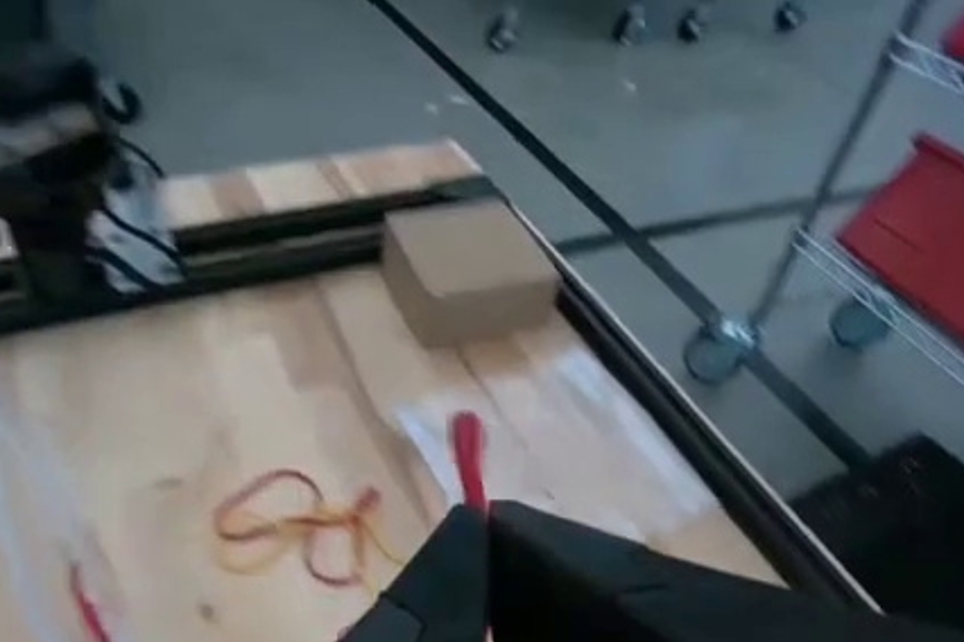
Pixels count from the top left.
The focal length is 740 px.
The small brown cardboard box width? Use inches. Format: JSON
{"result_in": 5.0}

